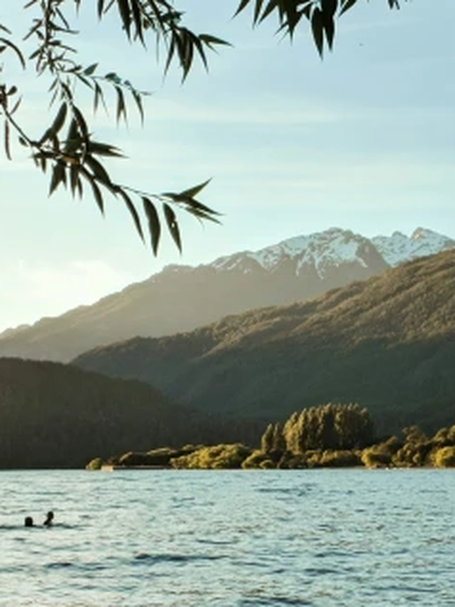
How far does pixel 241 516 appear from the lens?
59578mm

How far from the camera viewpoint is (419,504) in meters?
68.4

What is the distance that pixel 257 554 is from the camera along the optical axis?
3658 cm

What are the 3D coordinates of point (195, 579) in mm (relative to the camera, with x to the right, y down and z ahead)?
(-884, 7782, 29408)

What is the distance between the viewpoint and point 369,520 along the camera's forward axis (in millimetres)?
54340

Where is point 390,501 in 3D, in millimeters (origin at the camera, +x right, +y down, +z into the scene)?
(11528, 13993, 74577)

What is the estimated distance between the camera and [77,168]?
3800 millimetres

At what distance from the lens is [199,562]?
3419 cm

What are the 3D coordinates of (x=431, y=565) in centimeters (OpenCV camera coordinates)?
(621, 802, 3207)

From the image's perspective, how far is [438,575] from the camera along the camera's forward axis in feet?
97.1

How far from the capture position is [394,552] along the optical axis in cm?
3667

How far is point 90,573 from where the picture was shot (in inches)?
1238
